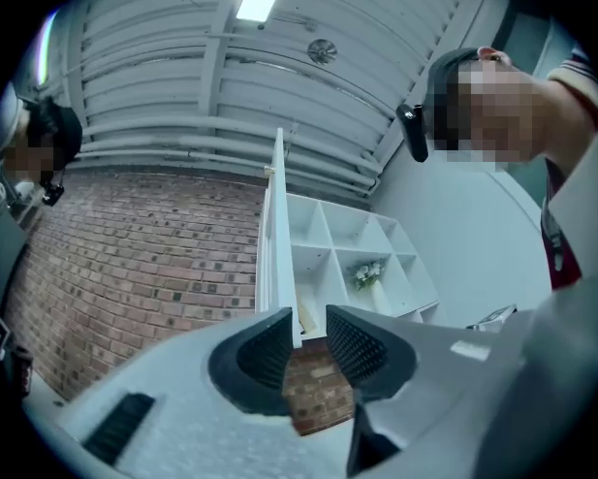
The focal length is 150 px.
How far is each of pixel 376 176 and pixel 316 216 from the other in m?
1.12

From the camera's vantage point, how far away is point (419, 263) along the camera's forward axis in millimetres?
792

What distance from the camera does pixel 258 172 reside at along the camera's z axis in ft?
4.12

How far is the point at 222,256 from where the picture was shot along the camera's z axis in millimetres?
725

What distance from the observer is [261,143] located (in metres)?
1.10

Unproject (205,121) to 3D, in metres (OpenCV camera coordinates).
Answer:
(-0.684, -0.855, 0.784)

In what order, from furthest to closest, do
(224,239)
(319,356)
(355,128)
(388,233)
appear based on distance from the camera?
(355,128), (388,233), (224,239), (319,356)

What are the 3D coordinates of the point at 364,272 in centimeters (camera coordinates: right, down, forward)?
(32.7, 16.8, 67.9)

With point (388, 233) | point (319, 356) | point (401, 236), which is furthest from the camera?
point (388, 233)

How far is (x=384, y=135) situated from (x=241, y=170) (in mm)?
1609

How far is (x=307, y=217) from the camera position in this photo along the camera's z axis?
854 mm

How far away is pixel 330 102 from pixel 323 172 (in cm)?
71.2

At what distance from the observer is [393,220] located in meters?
0.99

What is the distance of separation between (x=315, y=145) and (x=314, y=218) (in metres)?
0.70

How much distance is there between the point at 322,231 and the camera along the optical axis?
2.290ft

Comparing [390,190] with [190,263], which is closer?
[190,263]

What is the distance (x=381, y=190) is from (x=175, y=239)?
1.97 m

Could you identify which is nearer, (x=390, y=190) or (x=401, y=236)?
(x=401, y=236)

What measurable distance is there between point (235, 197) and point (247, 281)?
657 mm

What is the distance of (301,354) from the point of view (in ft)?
1.86

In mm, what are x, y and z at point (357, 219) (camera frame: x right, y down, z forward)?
(389, -133, 929)

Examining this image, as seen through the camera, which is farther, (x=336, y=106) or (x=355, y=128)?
(x=355, y=128)

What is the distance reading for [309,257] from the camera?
62.4 centimetres
